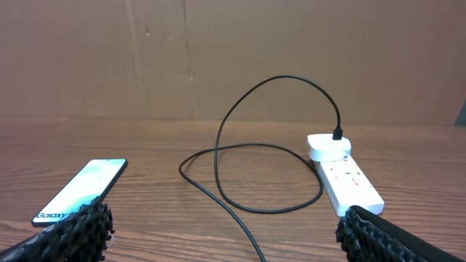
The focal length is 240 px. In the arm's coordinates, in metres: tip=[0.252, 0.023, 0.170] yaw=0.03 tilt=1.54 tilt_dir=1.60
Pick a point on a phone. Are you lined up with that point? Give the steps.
Phone: at (89, 185)
Where the gripper would land if lowered vertically: below the picture
Offset right in the picture: about -0.238 m
Offset up in the picture: about 0.234 m
Picture right, in the arm's axes = (cos(yaw), sin(yaw)) = (cos(0.03), sin(0.03)) = (1.000, 0.030)
Picture up, in the arm's axes = (-sin(yaw), cos(yaw)) = (-0.030, 1.000)
Move = offset right * picture right + offset up * picture up = -0.238 * (1.000, 0.030) + 0.234 * (-0.030, 1.000) = (-0.245, 0.227) m
New position = tip + move = (0.252, 0.023) + (-0.245, 0.227) = (0.007, 0.250) m
Distance to move = sqrt((-0.245)^2 + 0.227^2) = 0.334 m
Lined up (within 0.02 m)? 0.334 >= 0.02, so no
